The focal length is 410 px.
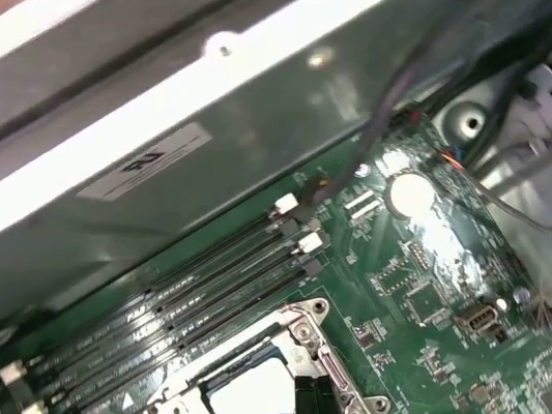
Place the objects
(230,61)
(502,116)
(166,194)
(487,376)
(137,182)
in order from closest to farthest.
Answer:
(230,61), (137,182), (166,194), (487,376), (502,116)

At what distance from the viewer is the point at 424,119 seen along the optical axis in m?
0.203

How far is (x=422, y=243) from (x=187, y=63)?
0.556 ft

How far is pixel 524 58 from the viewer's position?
21.7 centimetres

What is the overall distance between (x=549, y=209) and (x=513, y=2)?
11.3 centimetres

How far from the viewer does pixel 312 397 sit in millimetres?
125

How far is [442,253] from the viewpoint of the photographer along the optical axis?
196 millimetres

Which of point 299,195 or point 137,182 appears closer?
point 137,182

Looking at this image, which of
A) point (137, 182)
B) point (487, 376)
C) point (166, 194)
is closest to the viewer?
point (137, 182)

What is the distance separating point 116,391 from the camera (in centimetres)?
19.6

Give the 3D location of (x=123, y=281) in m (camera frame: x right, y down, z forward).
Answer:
(-0.073, 0.036, 0.200)

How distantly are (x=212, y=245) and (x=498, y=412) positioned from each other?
0.161 meters

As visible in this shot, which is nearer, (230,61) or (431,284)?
(230,61)

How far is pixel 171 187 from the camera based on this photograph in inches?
4.91

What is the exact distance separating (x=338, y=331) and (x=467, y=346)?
6.4cm

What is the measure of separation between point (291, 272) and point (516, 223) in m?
0.122

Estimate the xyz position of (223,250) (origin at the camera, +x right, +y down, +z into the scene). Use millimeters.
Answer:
(-25, 21, 199)

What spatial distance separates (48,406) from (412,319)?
0.568 ft

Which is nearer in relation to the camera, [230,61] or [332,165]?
[230,61]

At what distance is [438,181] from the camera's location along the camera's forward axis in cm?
19.9

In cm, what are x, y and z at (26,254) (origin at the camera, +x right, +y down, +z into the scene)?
(-6.7, 1.3, 11.2)

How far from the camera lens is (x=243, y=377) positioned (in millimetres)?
186

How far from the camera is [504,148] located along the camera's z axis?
215 millimetres
